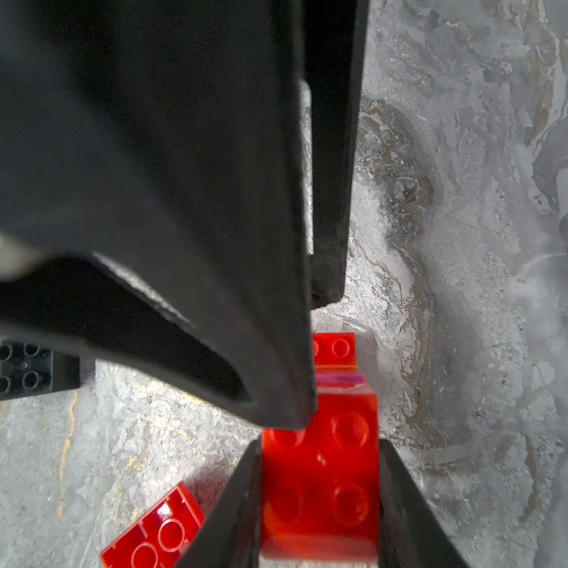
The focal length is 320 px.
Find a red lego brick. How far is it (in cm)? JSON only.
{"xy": [319, 464], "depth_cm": 8.4}
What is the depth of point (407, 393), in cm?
18.0
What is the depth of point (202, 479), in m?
0.18
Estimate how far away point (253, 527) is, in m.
0.08
